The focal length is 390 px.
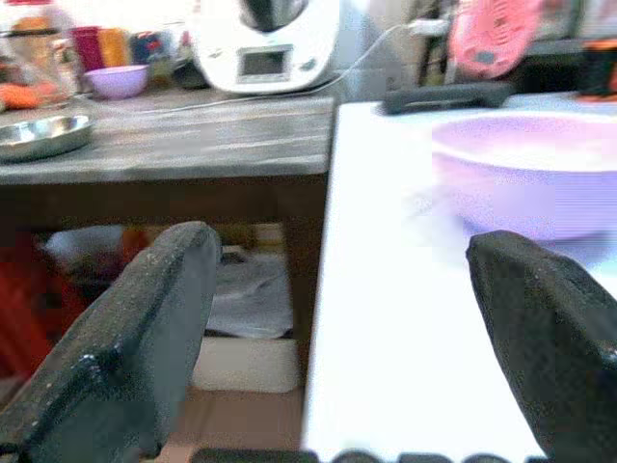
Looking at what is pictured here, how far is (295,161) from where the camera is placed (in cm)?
43.1

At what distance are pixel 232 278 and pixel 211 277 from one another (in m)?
0.93

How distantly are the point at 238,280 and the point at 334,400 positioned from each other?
33.05 inches

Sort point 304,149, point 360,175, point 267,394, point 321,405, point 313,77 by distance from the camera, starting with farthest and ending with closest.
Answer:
point 267,394, point 313,77, point 304,149, point 360,175, point 321,405

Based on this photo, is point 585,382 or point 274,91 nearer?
point 585,382

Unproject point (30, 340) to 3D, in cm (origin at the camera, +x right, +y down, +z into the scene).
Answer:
(-59.6, 24.4, 83.2)

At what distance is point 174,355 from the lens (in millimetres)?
72

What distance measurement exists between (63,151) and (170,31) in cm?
58.8

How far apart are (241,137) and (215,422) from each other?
2.319ft

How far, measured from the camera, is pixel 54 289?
91.9cm

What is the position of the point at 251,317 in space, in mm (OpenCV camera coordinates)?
(-132, 206, 886)

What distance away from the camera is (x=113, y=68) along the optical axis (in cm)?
98.6

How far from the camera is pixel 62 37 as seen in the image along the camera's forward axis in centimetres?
95.5

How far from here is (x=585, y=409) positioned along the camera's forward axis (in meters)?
0.06

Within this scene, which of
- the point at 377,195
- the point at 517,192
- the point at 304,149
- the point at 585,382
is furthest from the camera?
the point at 304,149

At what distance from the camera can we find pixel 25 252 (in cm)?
84.1

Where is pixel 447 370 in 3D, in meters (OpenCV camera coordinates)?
(0.062, 0.065, 0.176)

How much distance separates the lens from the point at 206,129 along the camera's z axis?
1.943ft

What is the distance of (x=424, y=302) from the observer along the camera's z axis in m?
0.22

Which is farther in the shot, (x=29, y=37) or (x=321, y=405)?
(x=29, y=37)

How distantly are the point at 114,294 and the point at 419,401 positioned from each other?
13.9cm

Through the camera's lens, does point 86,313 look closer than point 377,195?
Yes

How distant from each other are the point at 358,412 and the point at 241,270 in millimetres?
878
